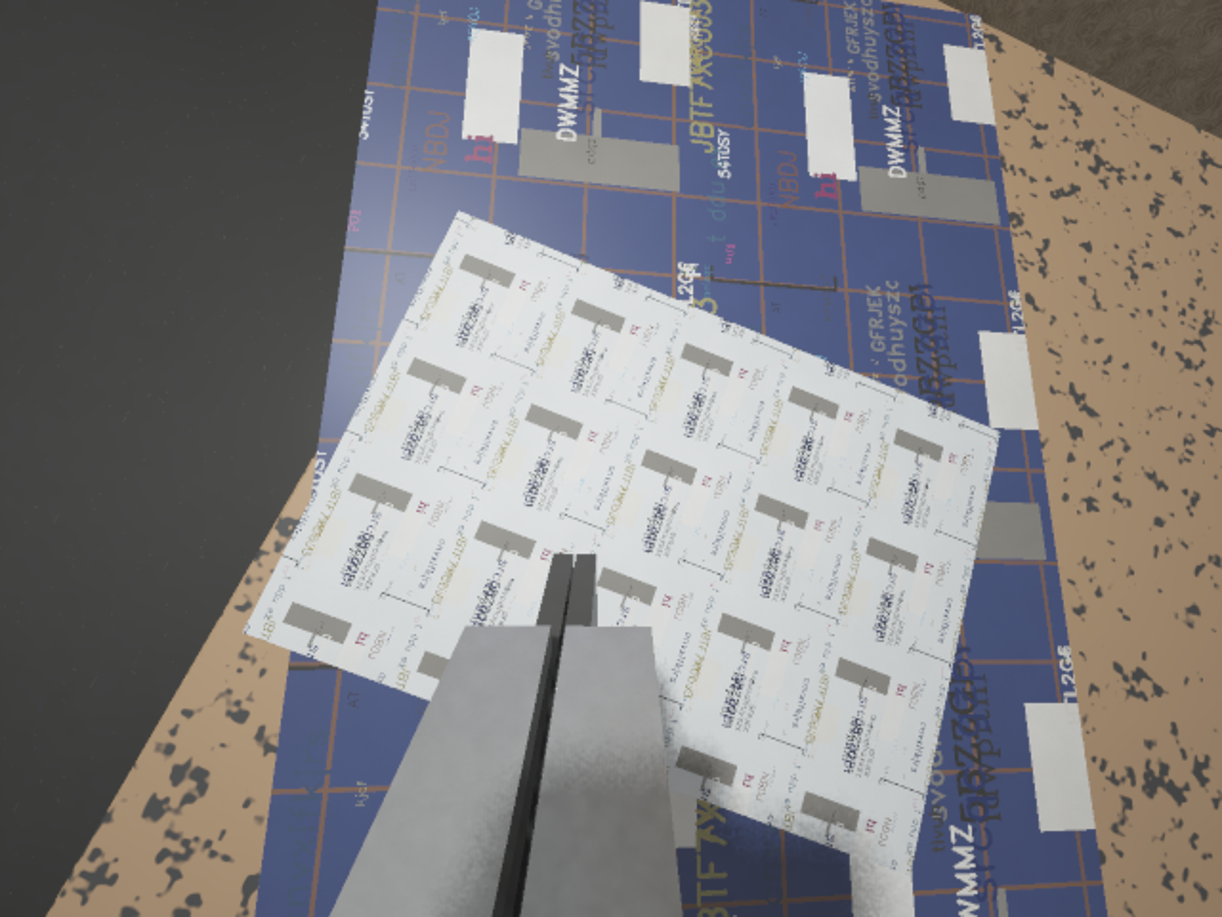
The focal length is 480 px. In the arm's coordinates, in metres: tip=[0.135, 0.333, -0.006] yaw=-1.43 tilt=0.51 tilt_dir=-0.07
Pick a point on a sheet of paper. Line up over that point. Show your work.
Sheet of paper: pixel (692, 514)
Spot straight below the gripper: (568, 568)
Gap right in the picture: about 0.057 m
Gap up in the picture: about 0.024 m
Picture right, in the arm's axes = (cos(yaw), sin(yaw)) = (cos(-1.43), sin(-1.43)) = (0.140, -0.990)
Picture up, in the arm's axes = (-sin(yaw), cos(yaw)) = (0.990, 0.140)
Move = gap right * picture right + gap up * picture up = 0.057 * (0.140, -0.990) + 0.024 * (0.990, 0.140) = (0.032, -0.053) m
Target = tip + move = (0.135, 0.333) + (0.032, -0.053) = (0.167, 0.280) m
Distance to move = sqrt(0.032^2 + (-0.053)^2) = 0.062 m
Lined up to begin with (within 0.02 m)? 0.062 >= 0.02, so no
